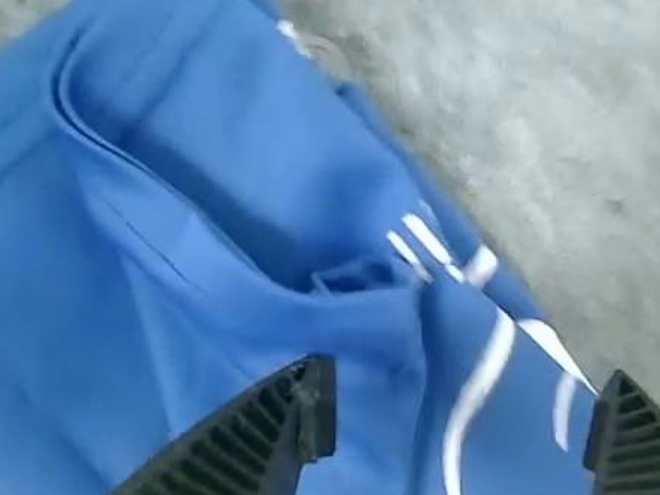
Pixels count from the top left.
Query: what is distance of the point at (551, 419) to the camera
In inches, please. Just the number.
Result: 6.4
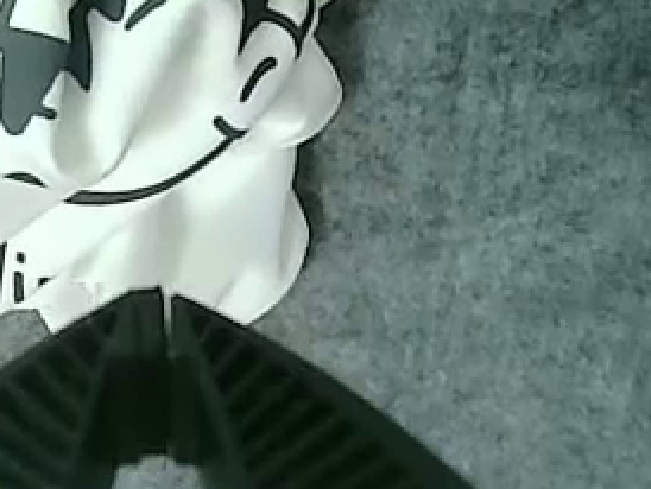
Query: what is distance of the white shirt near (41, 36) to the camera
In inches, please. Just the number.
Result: 7.2
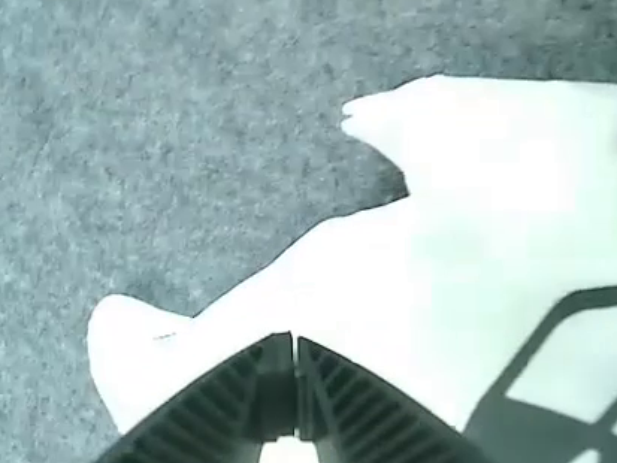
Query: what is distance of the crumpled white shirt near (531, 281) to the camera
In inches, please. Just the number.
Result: 5.3
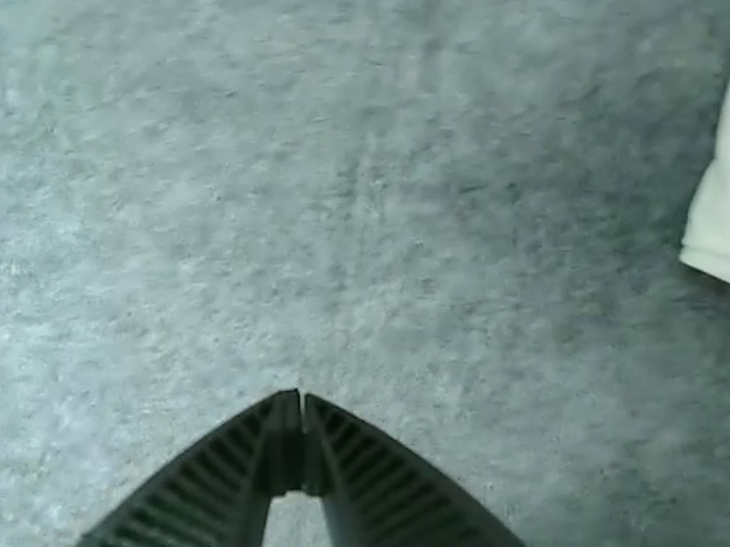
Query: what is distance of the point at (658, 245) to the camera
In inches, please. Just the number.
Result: 9.4
